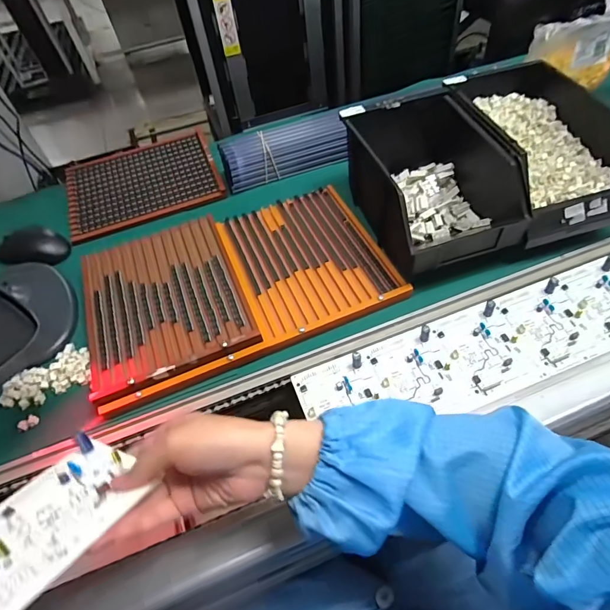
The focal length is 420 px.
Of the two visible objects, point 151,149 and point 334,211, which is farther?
point 151,149

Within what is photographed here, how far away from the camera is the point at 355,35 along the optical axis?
107.3 cm

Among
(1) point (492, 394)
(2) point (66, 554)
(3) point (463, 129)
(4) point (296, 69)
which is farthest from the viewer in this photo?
(4) point (296, 69)

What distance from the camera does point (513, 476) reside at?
0.958ft

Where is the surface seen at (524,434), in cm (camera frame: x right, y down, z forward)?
(16.7, 9.9, 31.1)

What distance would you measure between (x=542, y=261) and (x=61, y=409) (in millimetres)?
598

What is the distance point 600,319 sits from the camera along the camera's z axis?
18.51 inches

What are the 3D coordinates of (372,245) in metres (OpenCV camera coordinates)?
(0.090, -0.080, 0.549)

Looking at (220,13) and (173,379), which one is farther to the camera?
(220,13)

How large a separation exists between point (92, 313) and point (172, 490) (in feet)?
0.930

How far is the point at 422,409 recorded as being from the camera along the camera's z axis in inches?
13.01

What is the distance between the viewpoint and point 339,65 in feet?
3.710

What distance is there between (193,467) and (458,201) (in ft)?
1.580

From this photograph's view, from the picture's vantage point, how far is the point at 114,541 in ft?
0.923

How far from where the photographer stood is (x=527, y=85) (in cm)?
61.6

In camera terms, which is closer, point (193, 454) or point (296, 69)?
point (193, 454)

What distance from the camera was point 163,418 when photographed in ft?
1.441

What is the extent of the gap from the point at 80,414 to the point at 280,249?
30.4cm

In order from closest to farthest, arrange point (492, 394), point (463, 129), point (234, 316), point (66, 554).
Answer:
point (66, 554) → point (492, 394) → point (234, 316) → point (463, 129)

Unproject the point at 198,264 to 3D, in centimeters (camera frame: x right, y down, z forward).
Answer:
(-13.8, -5.3, 54.3)

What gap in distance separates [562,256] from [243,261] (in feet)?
1.346

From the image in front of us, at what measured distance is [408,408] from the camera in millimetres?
327

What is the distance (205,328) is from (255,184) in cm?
29.2
